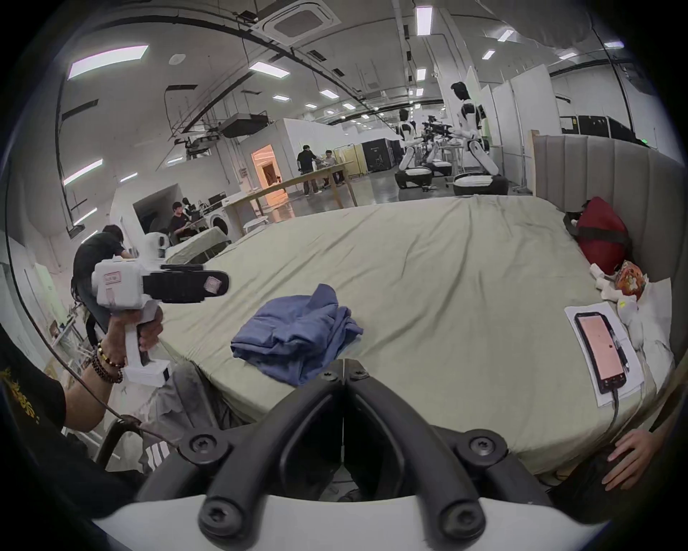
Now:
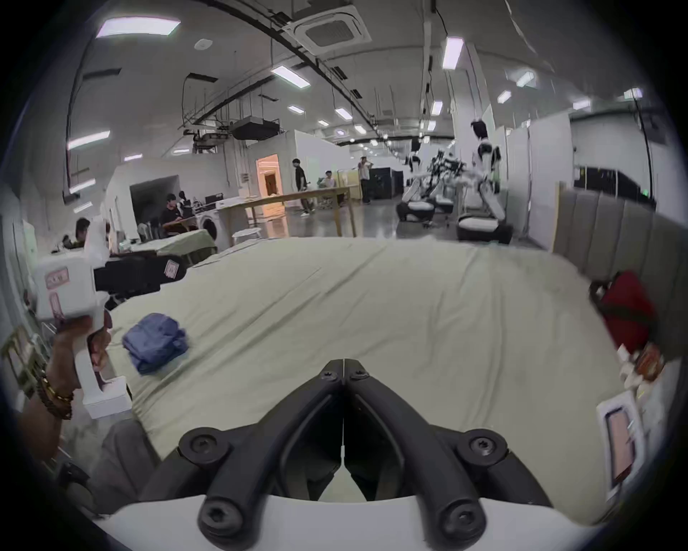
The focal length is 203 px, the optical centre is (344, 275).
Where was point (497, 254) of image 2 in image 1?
[477, 201]
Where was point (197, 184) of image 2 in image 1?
[198, 188]
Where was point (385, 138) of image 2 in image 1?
[376, 110]
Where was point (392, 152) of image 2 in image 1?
[385, 123]
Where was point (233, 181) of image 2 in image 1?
[232, 178]
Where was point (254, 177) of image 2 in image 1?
[253, 170]
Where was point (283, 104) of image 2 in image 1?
[268, 95]
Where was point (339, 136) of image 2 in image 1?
[329, 116]
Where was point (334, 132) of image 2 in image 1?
[324, 113]
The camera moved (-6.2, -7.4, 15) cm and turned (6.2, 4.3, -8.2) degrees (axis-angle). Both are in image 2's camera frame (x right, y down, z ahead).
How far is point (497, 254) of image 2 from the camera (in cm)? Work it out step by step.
In image 1: (477, 201)
Lens distortion: too large to triangulate
Estimated depth ≈ 72.5 cm
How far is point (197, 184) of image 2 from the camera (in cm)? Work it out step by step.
In image 1: (198, 188)
Lens distortion: too large to triangulate
Estimated depth ≈ 541.5 cm
